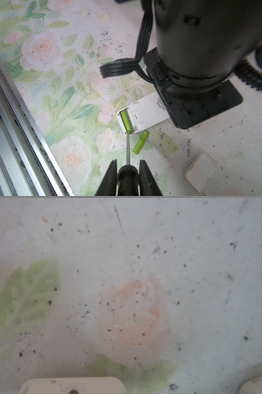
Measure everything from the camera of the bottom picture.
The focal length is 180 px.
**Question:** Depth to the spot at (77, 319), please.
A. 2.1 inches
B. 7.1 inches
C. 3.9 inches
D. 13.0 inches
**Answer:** C. 3.9 inches

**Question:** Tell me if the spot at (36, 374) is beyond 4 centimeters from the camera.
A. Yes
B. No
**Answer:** A. Yes

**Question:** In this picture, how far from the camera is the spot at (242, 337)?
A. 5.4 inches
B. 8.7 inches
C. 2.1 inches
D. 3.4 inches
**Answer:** A. 5.4 inches

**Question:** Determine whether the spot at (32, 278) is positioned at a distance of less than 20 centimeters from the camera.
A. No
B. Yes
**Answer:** B. Yes

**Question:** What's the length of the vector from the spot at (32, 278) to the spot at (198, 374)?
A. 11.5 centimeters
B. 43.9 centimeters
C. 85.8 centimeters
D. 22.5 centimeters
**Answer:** A. 11.5 centimeters

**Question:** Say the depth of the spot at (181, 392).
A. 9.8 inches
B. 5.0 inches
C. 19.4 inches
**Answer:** B. 5.0 inches

